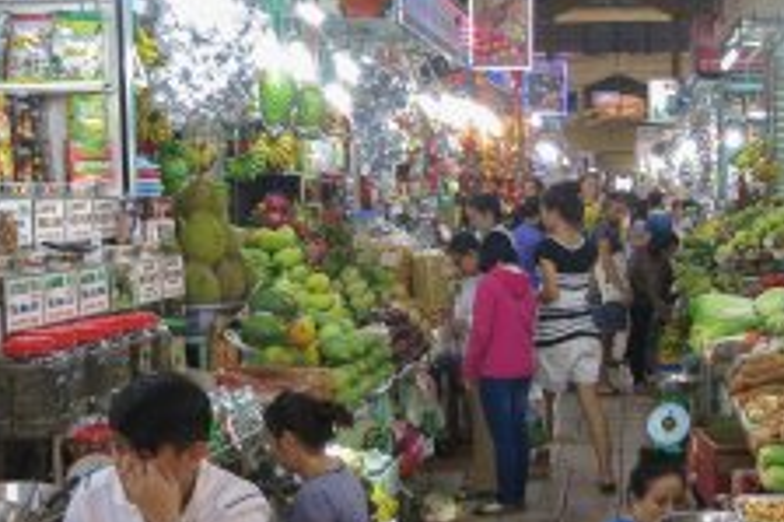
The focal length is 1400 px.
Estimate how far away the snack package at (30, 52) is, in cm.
521.5
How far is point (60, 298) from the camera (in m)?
4.266
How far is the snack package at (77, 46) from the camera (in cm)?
521.1
